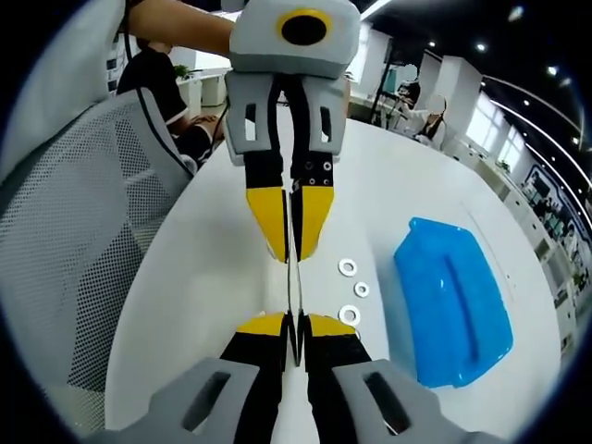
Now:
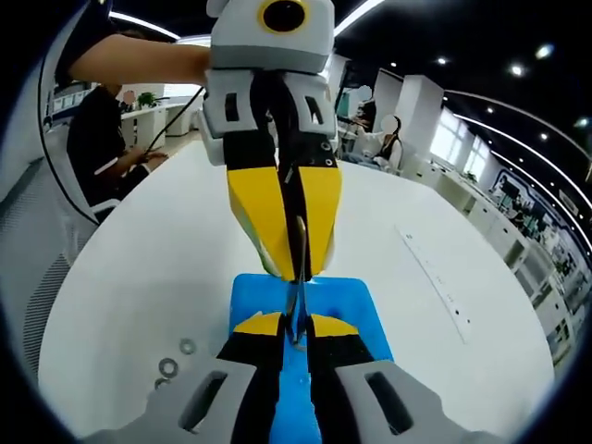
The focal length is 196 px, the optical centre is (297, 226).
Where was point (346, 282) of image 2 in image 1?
[463, 231]
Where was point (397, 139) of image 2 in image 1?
[442, 120]
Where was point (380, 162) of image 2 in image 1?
[422, 140]
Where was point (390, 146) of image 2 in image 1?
[436, 126]
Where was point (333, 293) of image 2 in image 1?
[454, 240]
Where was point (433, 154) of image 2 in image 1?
[469, 138]
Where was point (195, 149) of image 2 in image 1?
hidden
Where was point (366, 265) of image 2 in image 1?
hidden
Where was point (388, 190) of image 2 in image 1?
[446, 168]
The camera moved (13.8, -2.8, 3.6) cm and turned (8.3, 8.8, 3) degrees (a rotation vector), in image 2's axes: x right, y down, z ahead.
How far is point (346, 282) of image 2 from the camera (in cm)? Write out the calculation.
In image 1: (463, 231)
Lens distortion: too large to triangulate
Depth ≈ 17.7 cm
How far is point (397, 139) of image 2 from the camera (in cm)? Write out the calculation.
In image 1: (442, 120)
Lens distortion: too large to triangulate
Depth ≈ 175.9 cm
